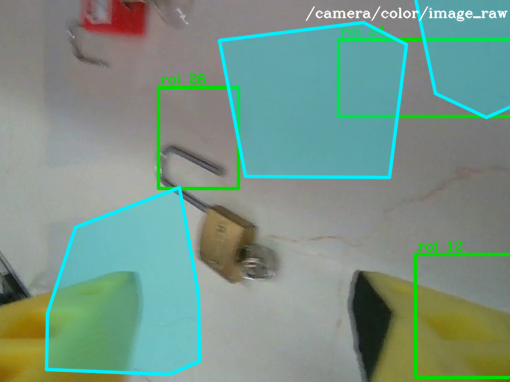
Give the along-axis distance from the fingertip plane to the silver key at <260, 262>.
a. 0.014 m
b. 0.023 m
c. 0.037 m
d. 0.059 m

d. 0.059 m

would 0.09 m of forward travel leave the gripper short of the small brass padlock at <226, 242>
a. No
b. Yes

a. No

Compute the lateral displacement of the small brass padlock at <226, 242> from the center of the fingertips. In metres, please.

left 0.010 m

